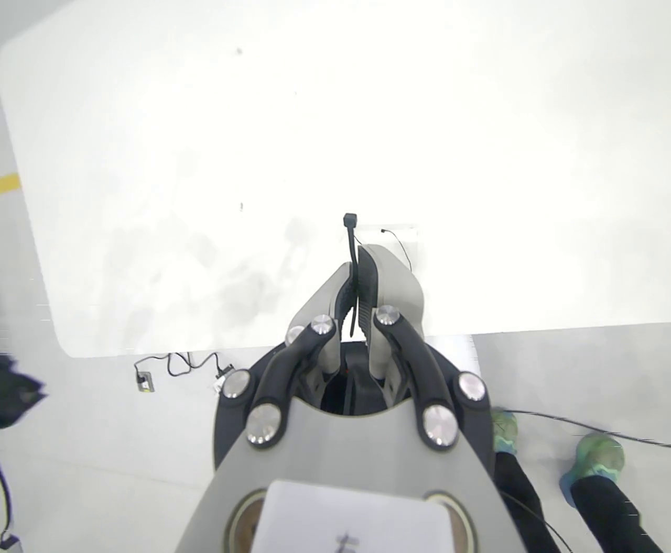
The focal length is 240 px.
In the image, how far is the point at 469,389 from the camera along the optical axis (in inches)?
2.73

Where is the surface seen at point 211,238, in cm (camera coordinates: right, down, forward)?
(-22.3, -3.1, 36.0)

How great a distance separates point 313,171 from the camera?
31.1 cm

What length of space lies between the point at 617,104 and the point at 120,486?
2745 millimetres

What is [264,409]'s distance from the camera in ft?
0.197

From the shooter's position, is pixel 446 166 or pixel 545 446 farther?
pixel 545 446

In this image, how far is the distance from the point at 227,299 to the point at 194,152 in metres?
0.229

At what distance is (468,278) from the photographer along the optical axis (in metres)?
0.279

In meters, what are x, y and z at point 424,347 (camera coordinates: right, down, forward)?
(0.022, 0.029, 0.075)

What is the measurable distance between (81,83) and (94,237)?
0.857 ft

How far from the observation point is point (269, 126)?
1.048 ft

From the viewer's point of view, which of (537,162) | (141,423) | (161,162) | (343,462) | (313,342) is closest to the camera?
(343,462)

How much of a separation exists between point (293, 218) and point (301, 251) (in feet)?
0.155

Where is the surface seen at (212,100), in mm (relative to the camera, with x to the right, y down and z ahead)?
(-207, -227, 336)

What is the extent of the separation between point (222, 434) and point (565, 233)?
0.331 m

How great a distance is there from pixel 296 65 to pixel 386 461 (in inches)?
15.52

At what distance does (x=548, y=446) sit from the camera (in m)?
0.907

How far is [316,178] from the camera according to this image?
311mm

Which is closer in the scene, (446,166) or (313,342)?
(313,342)

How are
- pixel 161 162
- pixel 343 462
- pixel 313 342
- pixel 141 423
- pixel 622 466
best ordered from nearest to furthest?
pixel 343 462, pixel 313 342, pixel 161 162, pixel 622 466, pixel 141 423

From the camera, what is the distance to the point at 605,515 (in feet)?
2.196

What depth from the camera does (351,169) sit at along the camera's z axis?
0.299m

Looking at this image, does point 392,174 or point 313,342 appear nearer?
point 313,342
